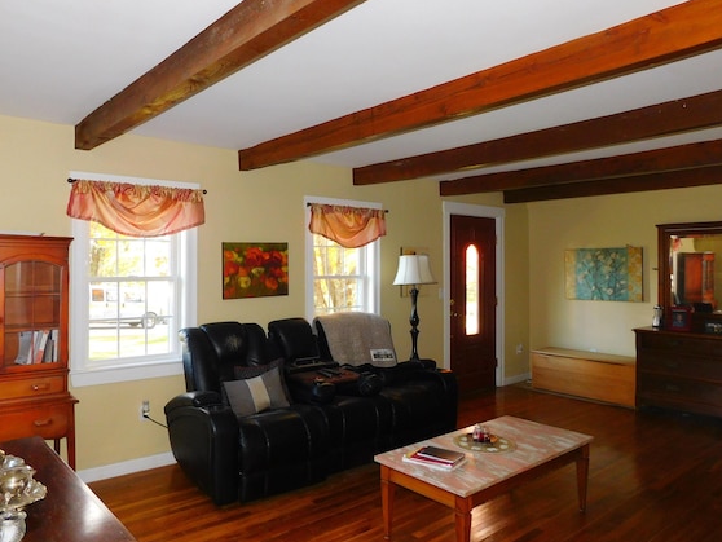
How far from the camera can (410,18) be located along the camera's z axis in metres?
2.12

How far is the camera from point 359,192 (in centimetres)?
534

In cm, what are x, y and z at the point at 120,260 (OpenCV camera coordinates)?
(-181, -8, 397)

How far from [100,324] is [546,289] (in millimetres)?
5341

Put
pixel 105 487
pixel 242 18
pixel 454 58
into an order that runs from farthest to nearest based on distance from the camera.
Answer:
pixel 105 487, pixel 454 58, pixel 242 18

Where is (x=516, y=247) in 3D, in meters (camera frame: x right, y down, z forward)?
(2.01, -0.30, 6.99)

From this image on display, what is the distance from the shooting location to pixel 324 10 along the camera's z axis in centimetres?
165

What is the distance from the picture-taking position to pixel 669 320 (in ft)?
18.4

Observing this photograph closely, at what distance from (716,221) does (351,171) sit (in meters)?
3.70

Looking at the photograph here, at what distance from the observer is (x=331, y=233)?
5011mm

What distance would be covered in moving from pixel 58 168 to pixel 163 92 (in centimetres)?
164

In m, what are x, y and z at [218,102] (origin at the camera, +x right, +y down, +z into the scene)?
(-0.85, -1.00, 3.13)

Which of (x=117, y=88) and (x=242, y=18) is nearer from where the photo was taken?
(x=242, y=18)

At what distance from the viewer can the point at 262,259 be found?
4.58 m

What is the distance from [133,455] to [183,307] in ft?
3.77

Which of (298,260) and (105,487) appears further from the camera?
(298,260)

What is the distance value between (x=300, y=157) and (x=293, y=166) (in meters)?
0.99

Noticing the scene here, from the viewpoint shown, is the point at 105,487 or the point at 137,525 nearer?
the point at 137,525

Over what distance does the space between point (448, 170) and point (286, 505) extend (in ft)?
9.26

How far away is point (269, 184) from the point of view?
4.67 m

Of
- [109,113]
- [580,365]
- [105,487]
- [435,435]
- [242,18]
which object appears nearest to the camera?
[242,18]

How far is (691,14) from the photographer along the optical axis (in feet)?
6.52

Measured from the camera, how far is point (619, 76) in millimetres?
2540
